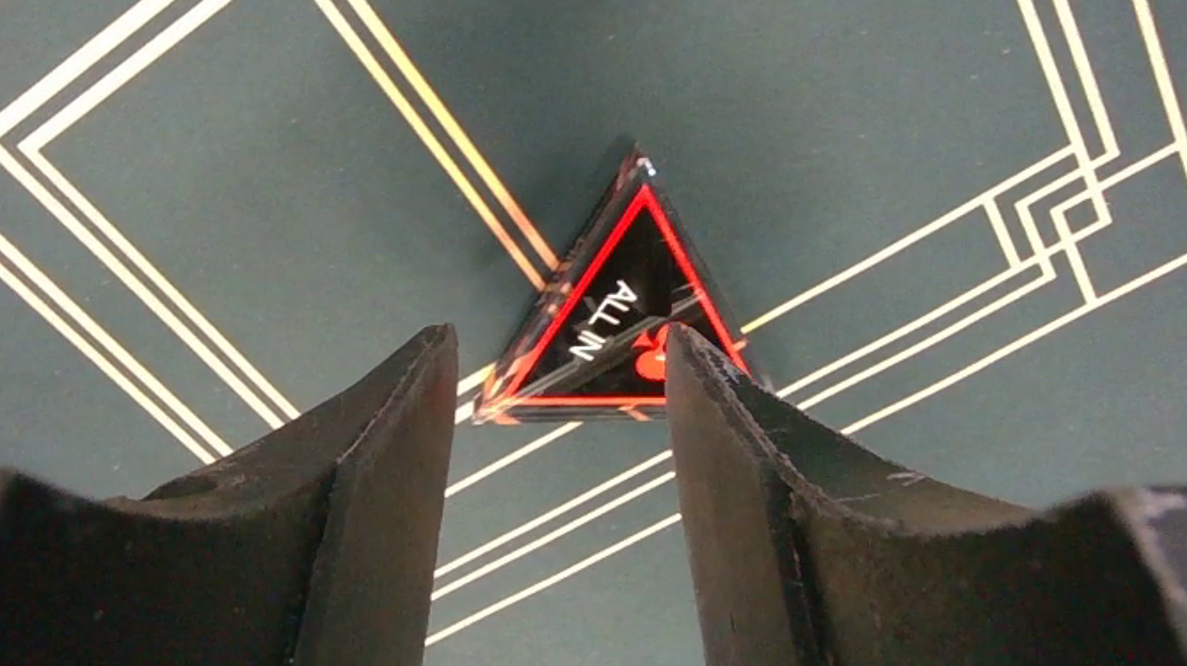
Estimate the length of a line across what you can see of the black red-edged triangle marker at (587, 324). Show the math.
Actual span ≈ 5.4 cm
Edge pixels: (488, 376), (703, 265)
Span in the image = √((703 - 488)² + (376 - 265)²) = 242 px
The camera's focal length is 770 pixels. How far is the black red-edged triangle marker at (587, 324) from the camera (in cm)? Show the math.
Depth = focal length × actual span / span in the image = 770 × 5.4 / 242 = 17.2 cm
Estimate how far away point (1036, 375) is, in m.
0.18
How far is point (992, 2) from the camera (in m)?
0.14
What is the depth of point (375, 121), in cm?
14.9
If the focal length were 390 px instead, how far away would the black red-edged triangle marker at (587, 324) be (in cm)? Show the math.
Depth = focal length × actual span / span in the image = 390 × 5.4 / 242 = 8.7 cm
